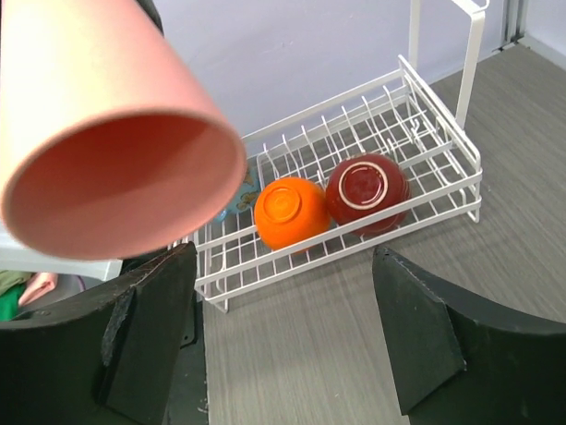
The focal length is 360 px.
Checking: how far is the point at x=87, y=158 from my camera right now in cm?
16.1 cm
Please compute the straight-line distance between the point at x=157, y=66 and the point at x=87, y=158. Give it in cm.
6.5 cm
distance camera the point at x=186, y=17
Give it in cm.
59.8 cm
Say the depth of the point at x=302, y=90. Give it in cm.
73.0 cm
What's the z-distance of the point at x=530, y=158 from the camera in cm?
51.7 cm
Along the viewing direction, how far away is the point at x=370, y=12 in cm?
64.4 cm
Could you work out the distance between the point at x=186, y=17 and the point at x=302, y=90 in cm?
25.1 cm
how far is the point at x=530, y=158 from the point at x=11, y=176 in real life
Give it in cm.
60.8 cm
